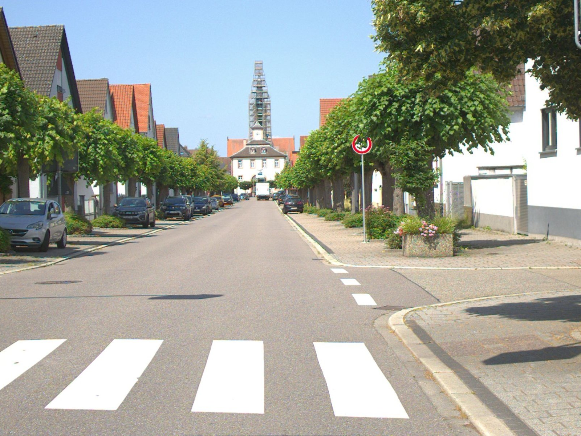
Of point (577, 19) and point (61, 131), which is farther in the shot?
point (61, 131)

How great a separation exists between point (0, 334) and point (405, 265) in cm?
1362

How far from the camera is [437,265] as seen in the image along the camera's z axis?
82.8 ft

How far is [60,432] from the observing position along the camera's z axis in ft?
26.1

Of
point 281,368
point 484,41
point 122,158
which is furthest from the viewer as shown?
point 122,158

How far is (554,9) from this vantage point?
37.2 feet

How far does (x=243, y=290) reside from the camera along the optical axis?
62.1 feet

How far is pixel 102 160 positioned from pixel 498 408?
39.6 metres

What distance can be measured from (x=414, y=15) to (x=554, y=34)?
54.4 inches

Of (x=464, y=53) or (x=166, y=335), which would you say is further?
(x=166, y=335)

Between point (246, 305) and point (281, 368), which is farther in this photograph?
point (246, 305)

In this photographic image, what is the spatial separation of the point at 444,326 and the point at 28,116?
1947 cm

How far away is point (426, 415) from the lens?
348 inches

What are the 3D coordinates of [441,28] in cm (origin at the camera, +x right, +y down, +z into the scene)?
(153, -191, 1262)

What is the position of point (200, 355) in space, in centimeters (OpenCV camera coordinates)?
(-84, 128, 1164)

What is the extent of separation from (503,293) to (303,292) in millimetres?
2921

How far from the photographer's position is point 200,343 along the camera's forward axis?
12596 millimetres

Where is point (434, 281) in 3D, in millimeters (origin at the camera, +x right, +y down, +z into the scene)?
(2431, 1055, 20982)

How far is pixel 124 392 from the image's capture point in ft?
31.3

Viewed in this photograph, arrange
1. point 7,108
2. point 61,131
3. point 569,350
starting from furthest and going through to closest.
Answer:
point 61,131
point 7,108
point 569,350

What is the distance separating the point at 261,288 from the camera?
1919 centimetres

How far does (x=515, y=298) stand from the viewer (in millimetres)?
17358

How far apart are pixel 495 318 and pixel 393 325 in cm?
118
